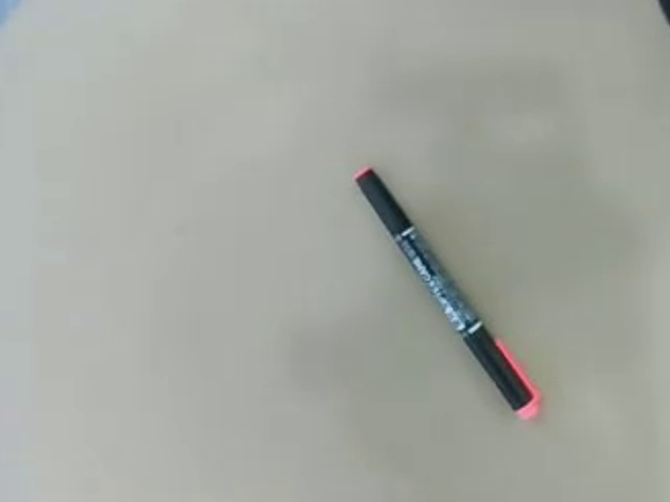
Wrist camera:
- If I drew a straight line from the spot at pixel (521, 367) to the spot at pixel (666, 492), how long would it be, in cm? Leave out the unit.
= 9.7
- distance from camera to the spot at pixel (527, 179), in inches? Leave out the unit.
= 12.8
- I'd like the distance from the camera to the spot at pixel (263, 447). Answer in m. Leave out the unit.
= 0.359
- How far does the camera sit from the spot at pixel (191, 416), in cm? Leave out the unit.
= 36.6
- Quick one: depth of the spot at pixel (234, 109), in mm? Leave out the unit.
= 352
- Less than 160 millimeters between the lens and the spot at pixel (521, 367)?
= no
